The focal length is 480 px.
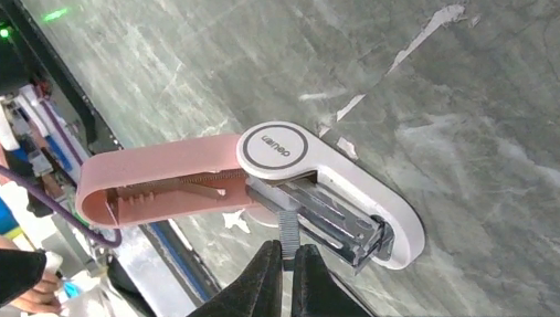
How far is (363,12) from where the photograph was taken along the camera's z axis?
11.8cm

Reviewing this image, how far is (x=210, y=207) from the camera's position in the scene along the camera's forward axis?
0.550ft

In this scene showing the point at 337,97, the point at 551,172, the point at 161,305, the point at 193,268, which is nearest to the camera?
the point at 551,172

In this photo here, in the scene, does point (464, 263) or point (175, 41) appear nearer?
point (464, 263)

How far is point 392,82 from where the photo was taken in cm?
12.2

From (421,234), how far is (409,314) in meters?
0.048

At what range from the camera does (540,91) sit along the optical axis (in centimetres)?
9.1

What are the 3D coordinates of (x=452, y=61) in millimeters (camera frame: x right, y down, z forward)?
(38, -21, 104)

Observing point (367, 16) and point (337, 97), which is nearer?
point (367, 16)

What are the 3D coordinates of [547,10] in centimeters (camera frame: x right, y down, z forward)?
(4.7, -2.6, 8.3)

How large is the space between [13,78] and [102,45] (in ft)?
0.591

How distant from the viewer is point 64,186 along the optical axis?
2.490ft

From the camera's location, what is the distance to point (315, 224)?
15.5 centimetres

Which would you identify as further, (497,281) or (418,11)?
(497,281)

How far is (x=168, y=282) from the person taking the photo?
0.538 meters

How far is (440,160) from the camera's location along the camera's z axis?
4.78 inches

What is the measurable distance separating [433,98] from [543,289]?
0.183 feet

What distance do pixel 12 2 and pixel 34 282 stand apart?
314 millimetres

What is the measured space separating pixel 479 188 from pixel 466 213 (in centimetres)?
1.0

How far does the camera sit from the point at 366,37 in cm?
12.1

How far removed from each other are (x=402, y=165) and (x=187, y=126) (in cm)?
14.4

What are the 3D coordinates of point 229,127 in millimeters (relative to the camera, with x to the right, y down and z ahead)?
(-22, -13, 213)

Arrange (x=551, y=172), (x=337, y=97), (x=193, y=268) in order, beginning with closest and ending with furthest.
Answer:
(x=551, y=172) < (x=337, y=97) < (x=193, y=268)
